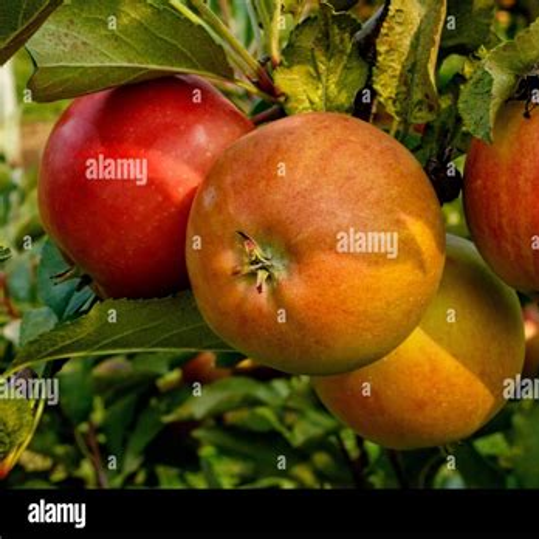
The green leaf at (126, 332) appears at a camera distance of 21in.
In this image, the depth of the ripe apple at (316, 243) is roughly 19in.
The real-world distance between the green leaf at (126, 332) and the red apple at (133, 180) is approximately 2in.
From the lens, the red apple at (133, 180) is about 20in away.
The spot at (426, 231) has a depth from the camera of 19in.
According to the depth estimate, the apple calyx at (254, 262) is 19in from the camera.
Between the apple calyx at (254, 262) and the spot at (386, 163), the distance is 2in.
